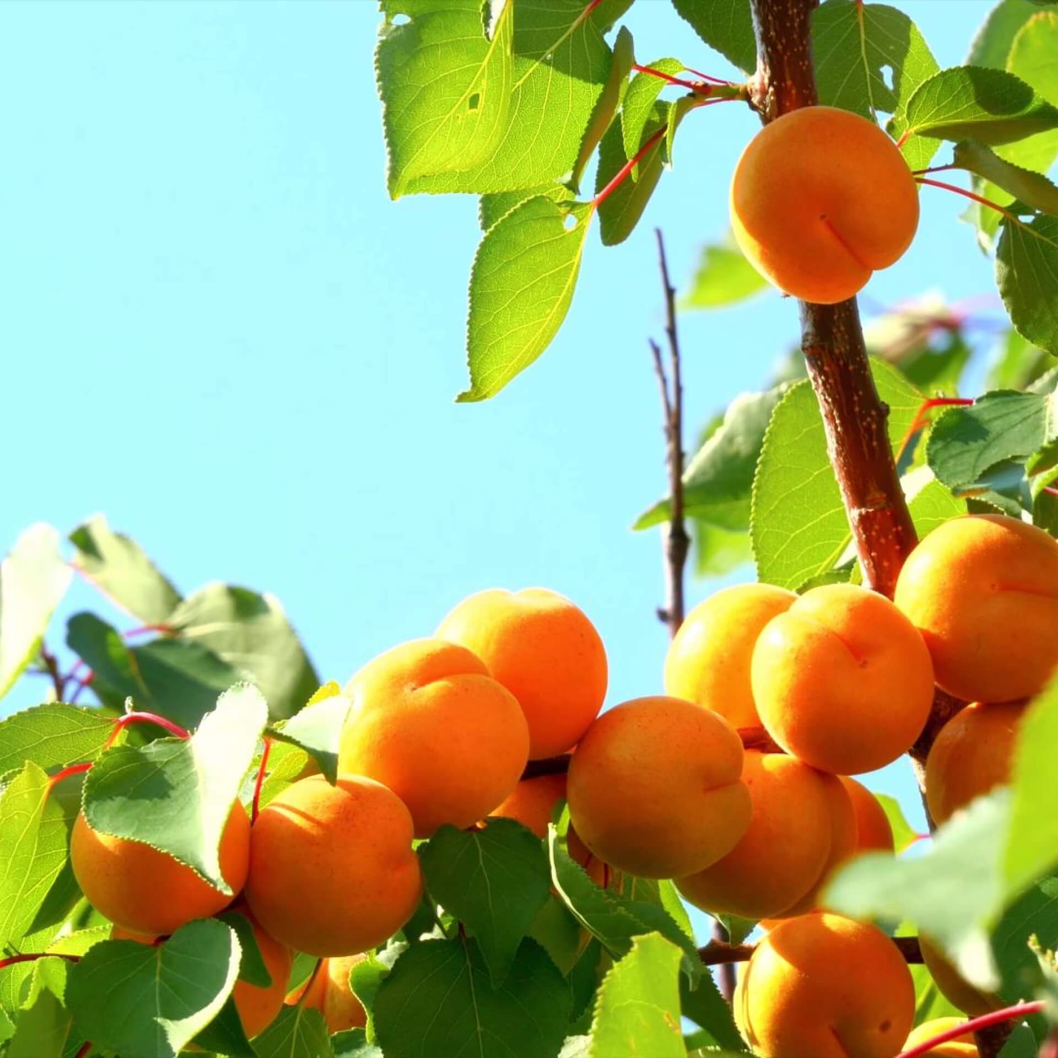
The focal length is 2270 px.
open gripper how much for the ripe apricot at column 822, row 202 (centimetres)? 4.6
Wider than 9.3 centimetres? I mean the shaded leaf at column 179, row 784. Answer yes or no. No.
Give me the depth of the brown branch at column 672, row 454. Report lengths in centimetres. 77.5
What is the real-world size of the cluster of orange fruit at column 641, row 775 at its longest (centimetres)? 22.3
At what distance from the camera does the cluster of orange fruit at column 641, row 775 appear (centimetres)? 49.5
how far away is the green leaf at column 809, row 482 from the camera in this shot
Report lengths in centimetres. 62.6
